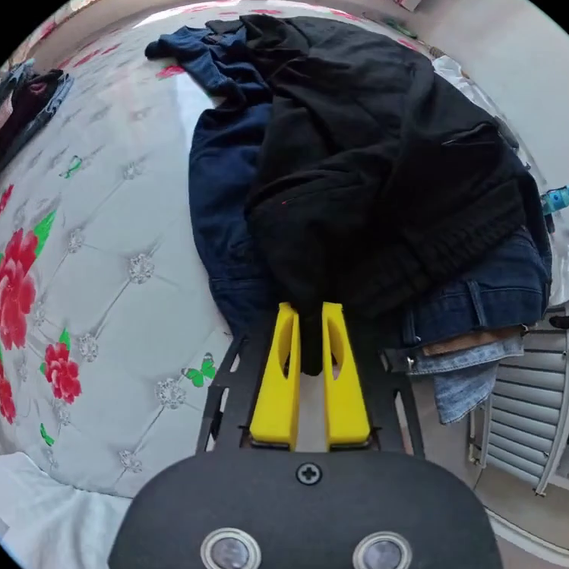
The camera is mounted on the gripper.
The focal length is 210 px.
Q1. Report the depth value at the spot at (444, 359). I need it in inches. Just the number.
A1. 6.0

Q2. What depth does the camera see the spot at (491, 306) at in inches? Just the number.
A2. 5.3

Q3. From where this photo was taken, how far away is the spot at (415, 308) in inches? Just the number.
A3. 6.5

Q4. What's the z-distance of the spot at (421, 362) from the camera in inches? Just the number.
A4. 6.3

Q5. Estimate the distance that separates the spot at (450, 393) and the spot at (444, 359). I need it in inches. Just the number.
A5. 1.6

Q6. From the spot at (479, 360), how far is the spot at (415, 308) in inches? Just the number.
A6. 3.4

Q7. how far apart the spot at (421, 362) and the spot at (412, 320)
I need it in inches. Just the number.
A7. 1.6

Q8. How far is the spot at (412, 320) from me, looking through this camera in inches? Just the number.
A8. 6.4

